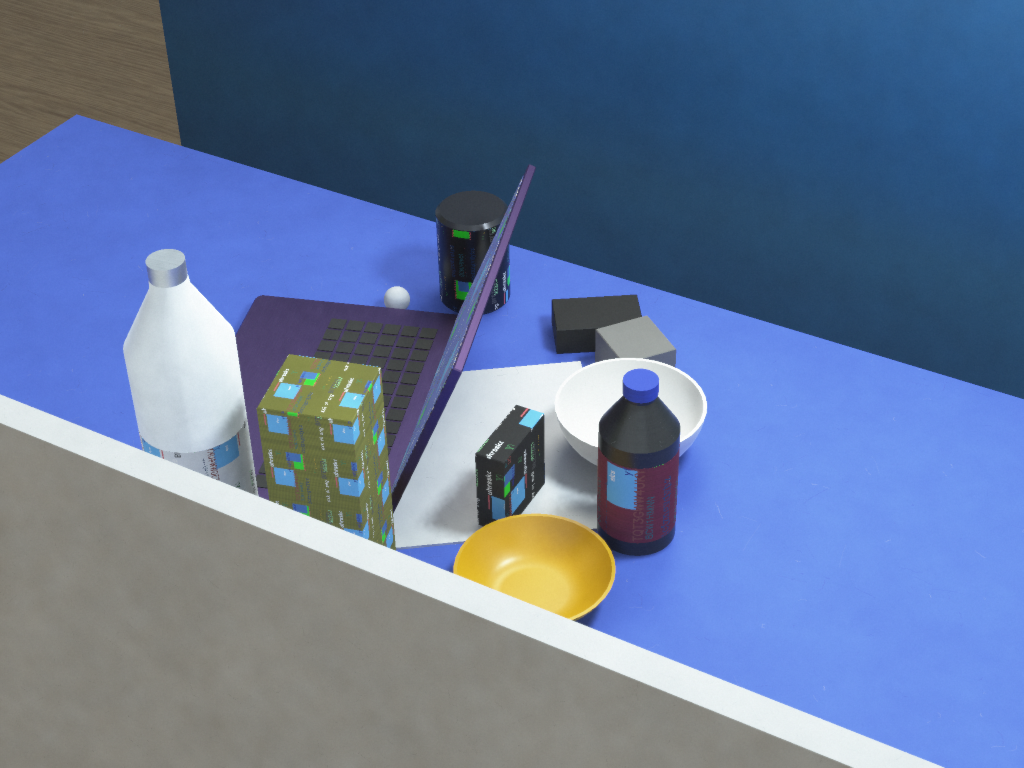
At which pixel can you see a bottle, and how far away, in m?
[638, 469], 1.446 m

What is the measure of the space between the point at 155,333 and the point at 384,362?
1.318 ft

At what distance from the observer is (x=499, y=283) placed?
1.78 meters

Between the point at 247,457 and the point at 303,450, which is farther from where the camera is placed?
the point at 247,457

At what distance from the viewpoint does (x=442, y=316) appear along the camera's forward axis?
1.77m

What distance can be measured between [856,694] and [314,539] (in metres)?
0.62

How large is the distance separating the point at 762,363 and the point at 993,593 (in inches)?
14.22

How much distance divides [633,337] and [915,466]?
0.963 ft

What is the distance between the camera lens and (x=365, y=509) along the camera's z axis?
138.2cm

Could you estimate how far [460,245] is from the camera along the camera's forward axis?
1743mm

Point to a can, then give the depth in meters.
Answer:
(469, 246), 1.742 meters

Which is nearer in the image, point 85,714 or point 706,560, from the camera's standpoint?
point 85,714

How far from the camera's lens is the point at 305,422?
1.33 meters

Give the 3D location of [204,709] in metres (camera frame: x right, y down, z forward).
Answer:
(-0.189, 0.200, 1.066)

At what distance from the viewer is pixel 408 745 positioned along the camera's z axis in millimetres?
972

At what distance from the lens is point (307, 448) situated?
1343mm

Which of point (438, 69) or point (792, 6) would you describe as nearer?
point (792, 6)

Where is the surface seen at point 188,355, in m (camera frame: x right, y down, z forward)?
(-0.250, -0.022, 1.342)

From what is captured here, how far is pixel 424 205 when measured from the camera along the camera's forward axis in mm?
2204
